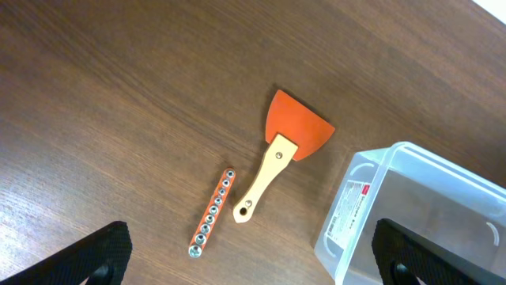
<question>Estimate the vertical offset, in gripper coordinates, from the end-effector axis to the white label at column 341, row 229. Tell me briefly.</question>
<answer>Shift 6.1 inches down.</answer>
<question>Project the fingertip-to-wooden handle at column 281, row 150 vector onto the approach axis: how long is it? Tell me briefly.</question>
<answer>Still 9.4 inches.</answer>
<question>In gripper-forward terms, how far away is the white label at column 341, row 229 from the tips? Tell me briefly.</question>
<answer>6.3 inches.</answer>
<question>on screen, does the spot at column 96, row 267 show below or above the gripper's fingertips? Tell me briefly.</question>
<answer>In the photo, the spot at column 96, row 267 is below the gripper's fingertips.</answer>
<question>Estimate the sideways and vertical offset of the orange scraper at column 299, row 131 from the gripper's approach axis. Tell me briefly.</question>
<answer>Shift 2.5 inches right and 2.8 inches down.</answer>
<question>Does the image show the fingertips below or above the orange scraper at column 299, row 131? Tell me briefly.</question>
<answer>In the image, the fingertips are below the orange scraper at column 299, row 131.</answer>
